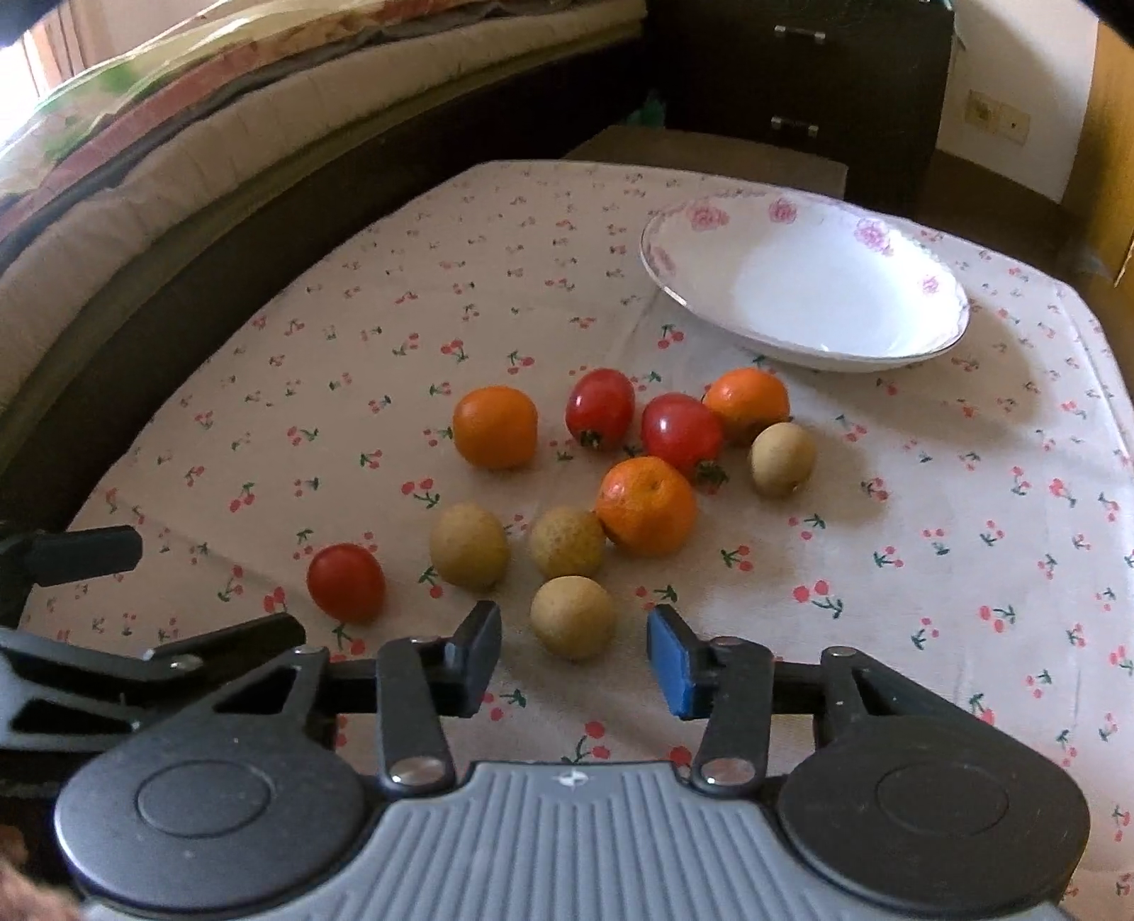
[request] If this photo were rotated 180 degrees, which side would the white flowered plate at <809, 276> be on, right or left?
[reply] Left.
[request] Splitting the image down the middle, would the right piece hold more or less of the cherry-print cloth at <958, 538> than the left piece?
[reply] More.
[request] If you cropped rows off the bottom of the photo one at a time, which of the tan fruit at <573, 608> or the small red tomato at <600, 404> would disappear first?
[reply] The tan fruit.
